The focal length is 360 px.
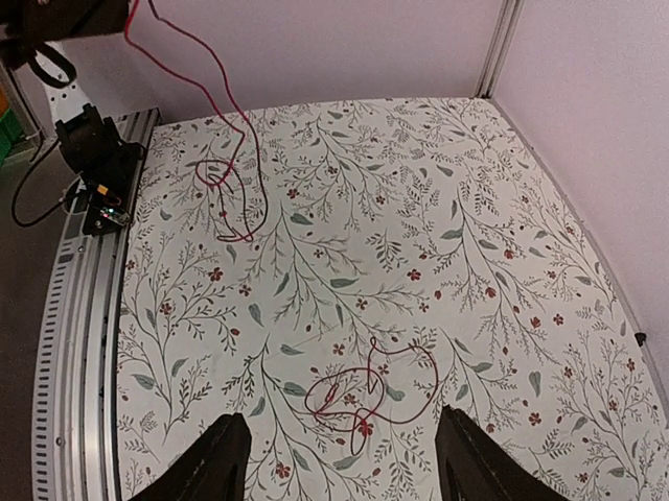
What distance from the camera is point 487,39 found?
0.63 m

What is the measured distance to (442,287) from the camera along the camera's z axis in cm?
43.3

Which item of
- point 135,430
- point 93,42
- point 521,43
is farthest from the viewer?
point 521,43

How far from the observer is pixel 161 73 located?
580 mm

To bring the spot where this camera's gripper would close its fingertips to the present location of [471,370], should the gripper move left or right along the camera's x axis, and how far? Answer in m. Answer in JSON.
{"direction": "right", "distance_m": 0.155}

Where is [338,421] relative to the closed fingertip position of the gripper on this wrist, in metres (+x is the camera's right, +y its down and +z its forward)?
(0.001, 0.127, 0.246)

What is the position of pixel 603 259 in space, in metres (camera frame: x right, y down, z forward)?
(0.438, 0.018, 0.470)

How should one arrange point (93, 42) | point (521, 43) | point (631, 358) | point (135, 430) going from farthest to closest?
point (521, 43) > point (93, 42) > point (631, 358) > point (135, 430)

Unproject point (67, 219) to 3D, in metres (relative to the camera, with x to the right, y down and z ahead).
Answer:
(-0.438, -0.046, 0.467)

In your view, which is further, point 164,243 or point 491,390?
point 164,243

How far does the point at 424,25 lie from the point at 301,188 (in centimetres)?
42.9

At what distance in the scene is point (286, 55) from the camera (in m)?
0.61

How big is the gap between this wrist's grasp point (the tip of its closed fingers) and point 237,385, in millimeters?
298

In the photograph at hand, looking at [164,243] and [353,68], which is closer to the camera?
[164,243]

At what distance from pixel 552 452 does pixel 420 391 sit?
183 mm

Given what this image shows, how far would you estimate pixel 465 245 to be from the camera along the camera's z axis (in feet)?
1.54

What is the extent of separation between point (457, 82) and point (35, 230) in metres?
0.90

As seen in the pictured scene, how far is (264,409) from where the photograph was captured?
0.34m

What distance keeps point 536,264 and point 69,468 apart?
0.66 metres

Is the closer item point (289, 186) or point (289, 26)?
point (289, 186)

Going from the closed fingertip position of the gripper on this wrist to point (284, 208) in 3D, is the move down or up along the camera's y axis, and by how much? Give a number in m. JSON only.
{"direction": "up", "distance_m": 0.108}

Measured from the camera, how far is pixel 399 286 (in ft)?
1.42

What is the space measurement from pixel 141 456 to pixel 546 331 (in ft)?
1.66

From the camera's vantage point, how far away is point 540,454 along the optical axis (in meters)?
0.31

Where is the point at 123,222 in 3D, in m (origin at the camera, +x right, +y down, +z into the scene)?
(-0.311, -0.037, 0.460)

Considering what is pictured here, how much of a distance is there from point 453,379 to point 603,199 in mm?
401

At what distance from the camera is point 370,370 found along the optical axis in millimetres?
371
